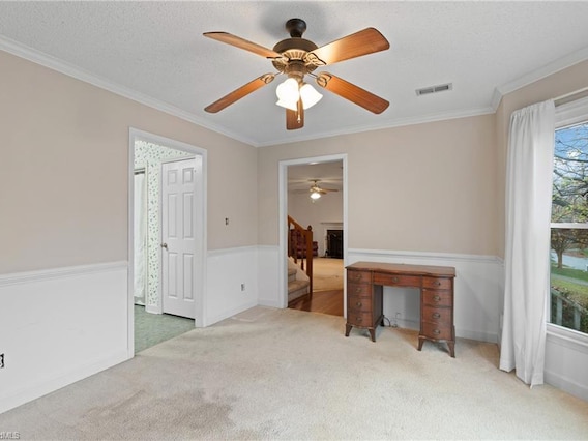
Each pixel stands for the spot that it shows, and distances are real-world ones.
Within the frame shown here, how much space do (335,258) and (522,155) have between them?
8748mm

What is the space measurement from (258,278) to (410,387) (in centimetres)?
283

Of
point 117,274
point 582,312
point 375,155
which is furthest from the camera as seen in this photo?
point 375,155

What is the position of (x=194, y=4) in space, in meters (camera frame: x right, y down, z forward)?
(-0.56, -1.22, 1.71)

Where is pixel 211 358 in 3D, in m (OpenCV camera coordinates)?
(-0.77, 1.30, 2.84)

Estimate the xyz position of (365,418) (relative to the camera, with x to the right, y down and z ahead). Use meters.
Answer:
(0.48, 1.30, 1.93)

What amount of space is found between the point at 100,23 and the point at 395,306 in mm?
3825

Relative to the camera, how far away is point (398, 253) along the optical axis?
361 cm

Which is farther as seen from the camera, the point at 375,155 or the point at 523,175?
the point at 375,155

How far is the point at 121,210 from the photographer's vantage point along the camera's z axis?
285 cm

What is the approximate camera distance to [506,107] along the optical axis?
2671mm

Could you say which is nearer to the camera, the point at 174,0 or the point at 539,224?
the point at 174,0

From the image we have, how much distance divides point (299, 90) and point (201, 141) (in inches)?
83.2

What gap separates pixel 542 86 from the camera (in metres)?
2.36

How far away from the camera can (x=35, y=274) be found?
7.42 ft

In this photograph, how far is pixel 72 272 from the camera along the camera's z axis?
248cm

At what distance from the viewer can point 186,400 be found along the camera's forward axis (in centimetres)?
218

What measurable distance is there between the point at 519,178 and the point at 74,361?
153 inches

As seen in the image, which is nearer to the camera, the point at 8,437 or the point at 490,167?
the point at 8,437

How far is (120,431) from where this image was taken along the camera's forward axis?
187cm

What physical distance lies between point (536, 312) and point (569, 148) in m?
1.30

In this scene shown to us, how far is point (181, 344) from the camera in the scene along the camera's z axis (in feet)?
10.5

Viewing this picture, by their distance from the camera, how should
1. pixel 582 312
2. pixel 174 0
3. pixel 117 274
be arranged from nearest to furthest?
pixel 174 0
pixel 582 312
pixel 117 274
